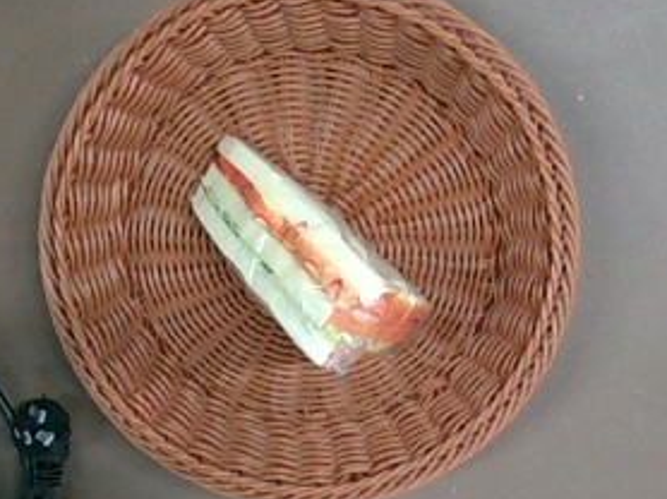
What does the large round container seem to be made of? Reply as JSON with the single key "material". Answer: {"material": "wicker"}
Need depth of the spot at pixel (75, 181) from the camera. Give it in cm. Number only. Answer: 51.3
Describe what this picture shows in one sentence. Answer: A sandwich in clear wrapping lies in a round reddish-brown woven basket on a grey surface, with part of a black plug and cord at the lower left.
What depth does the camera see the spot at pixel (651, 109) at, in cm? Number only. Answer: 54.7
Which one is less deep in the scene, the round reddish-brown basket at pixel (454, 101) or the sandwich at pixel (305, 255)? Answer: sandwich
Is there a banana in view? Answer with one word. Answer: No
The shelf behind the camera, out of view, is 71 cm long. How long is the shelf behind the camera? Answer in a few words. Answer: 71 cm long
